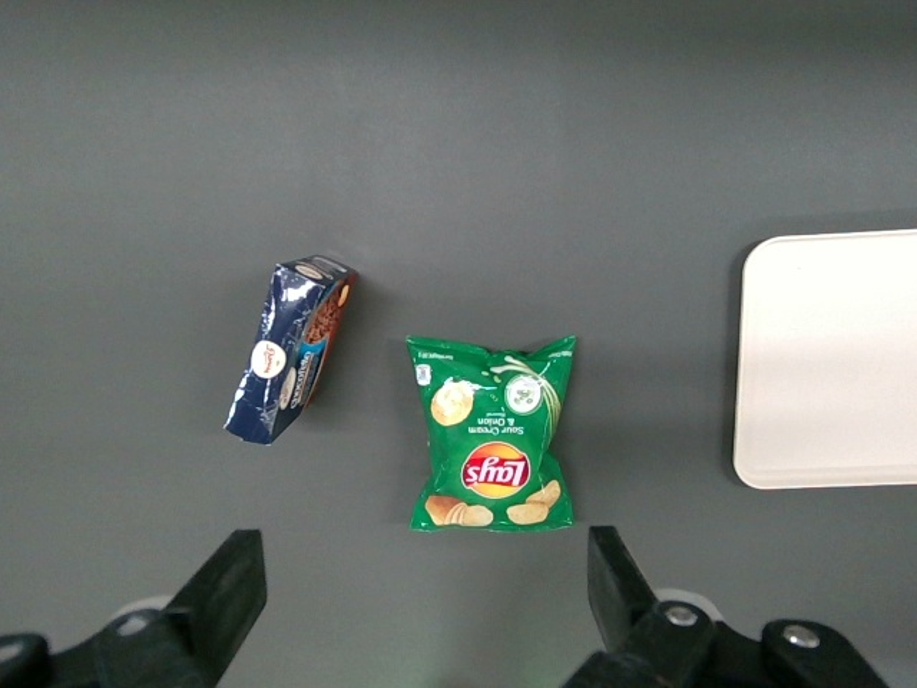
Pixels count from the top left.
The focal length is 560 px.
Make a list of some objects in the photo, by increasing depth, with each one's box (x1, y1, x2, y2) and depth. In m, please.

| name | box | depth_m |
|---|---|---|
| dark blue snack box | [225, 255, 357, 444] | 0.447 |
| green chip bag | [407, 337, 576, 532] | 0.514 |
| white rectangular tray | [734, 229, 917, 489] | 0.564 |

